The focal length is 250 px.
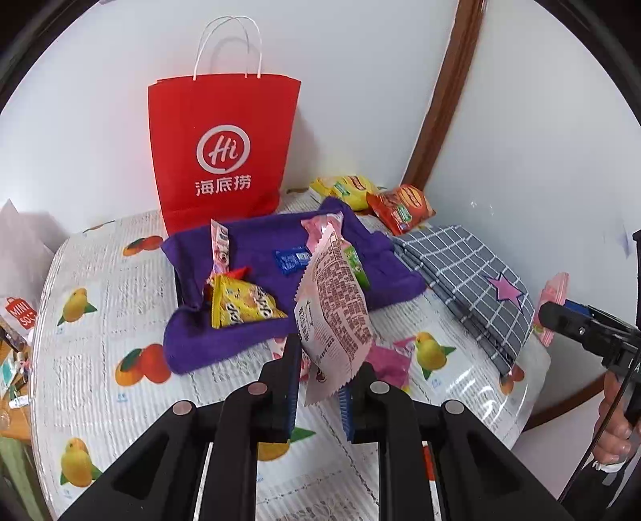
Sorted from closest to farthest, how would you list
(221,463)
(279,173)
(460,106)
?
1. (221,463)
2. (279,173)
3. (460,106)

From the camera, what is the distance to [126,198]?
1.236 feet

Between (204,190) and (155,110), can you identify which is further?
(204,190)

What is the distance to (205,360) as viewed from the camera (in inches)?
9.59

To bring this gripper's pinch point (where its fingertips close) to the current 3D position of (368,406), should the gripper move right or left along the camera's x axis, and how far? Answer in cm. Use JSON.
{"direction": "right", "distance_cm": 1.8}

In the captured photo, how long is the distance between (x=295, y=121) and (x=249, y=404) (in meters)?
0.532

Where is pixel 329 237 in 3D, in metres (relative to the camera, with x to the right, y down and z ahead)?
(0.006, -0.018, 0.108)

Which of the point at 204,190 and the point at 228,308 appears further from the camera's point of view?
the point at 204,190

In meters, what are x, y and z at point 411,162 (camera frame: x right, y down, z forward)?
(0.302, -0.367, 0.677)

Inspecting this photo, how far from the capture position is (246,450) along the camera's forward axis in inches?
2.03

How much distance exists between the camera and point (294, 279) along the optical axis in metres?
0.363

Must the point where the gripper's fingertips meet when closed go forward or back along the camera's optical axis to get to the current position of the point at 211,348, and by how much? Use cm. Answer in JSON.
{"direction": "forward", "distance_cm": 11.0}

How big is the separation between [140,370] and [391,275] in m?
0.383

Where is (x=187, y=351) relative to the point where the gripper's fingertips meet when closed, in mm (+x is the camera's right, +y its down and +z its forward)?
(-136, 42, 96)

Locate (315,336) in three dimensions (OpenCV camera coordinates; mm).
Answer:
(0, 24, 98)

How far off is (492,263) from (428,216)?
0.669 feet

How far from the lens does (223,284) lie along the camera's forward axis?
10.20 inches

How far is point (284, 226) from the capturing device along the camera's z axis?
0.427 meters

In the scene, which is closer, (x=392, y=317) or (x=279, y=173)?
(x=392, y=317)

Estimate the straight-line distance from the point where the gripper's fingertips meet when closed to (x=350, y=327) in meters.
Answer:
0.054

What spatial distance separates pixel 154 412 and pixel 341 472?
20.6 cm

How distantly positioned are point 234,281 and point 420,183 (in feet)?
2.247

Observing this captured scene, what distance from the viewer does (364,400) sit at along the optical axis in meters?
0.075

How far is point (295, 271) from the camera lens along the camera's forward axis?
37.1 centimetres

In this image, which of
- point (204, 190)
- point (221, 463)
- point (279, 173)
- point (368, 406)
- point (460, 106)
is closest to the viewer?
point (221, 463)

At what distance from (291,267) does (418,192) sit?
40.5 cm

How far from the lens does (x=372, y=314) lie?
346 mm
